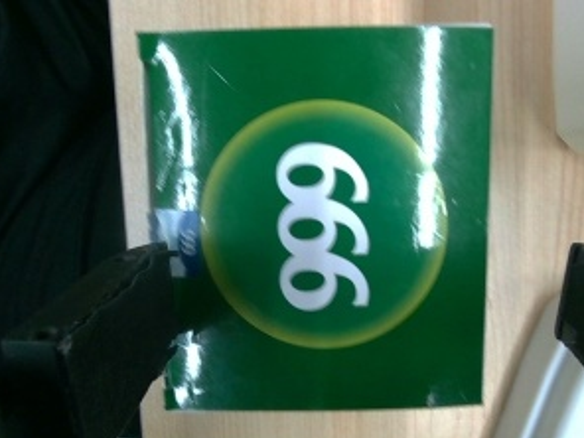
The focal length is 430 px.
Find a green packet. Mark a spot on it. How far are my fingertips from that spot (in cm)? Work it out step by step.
Where the fingertips would meet: at (364, 261), depth ≈ 11.2 cm
Green packet: at (320, 123), depth ≈ 9.1 cm
Forward = object depth − fingertip depth = 9.1 − 11.2 = -2.1 cm
Right of the fingertips ≈ -1.1 cm
Down from the fingertips ≈ -3.1 cm
Straight-line distance = √(forward² + right² + down²) = √((-2.1)² + (-1.1)² + (-3.1)²) = 3.9 cm
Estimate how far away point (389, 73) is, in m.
0.090
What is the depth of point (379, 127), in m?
0.091
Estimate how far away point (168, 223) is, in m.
0.096
